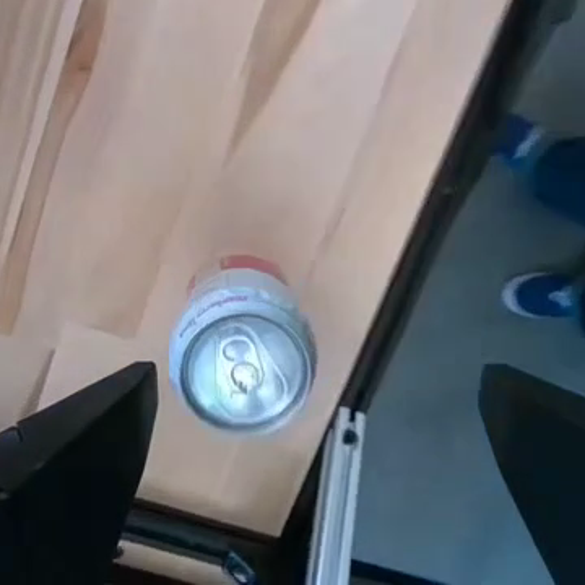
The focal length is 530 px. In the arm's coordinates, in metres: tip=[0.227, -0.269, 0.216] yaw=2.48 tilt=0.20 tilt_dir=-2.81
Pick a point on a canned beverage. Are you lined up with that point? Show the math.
Canned beverage: pixel (242, 348)
Going straight down, the gripper lands at: (271, 294)
Offset right in the image ≈ -0.013 m
Offset up in the image ≈ -0.020 m
Image right, in the arm's axes = (cos(yaw), sin(yaw)) = (cos(2.48), sin(2.48)) = (-0.789, 0.614)
Image up, in the arm's axes = (-sin(yaw), cos(yaw)) = (-0.614, -0.789)
Move = offset right × image right + offset up × image up = -0.013 × (-0.789, 0.614) + (-0.020) × (-0.614, -0.789) = (0.023, 0.008) m
Goal = tip + move = (0.227, -0.269) + (0.023, 0.008) = (0.250, -0.261) m
Distance to move = √(0.023² + 0.008²) = 0.024 m
Lined up (within 0.02 m)? 0.024 ≥ 0.02, so no
